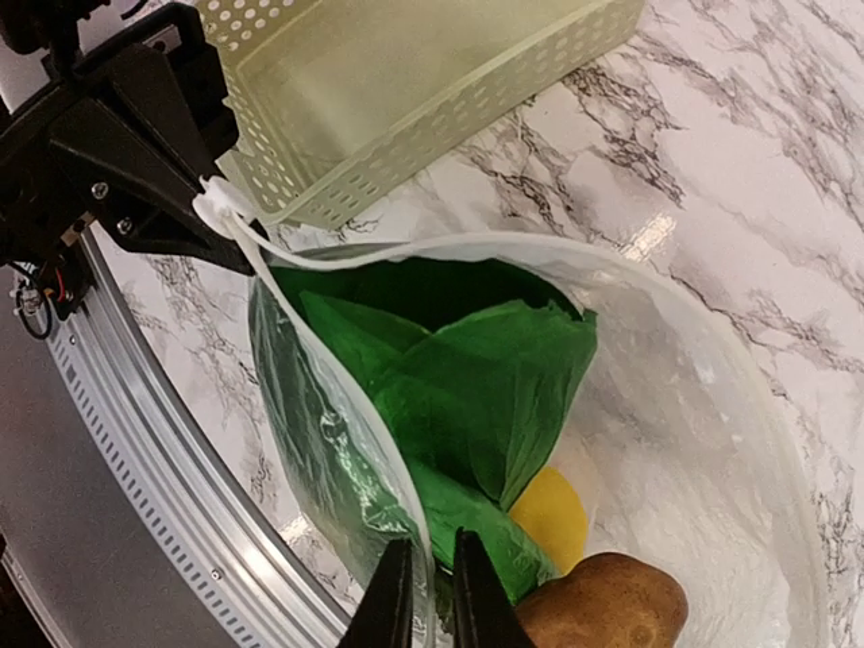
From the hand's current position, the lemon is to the right.
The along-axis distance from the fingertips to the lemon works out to 5 in.
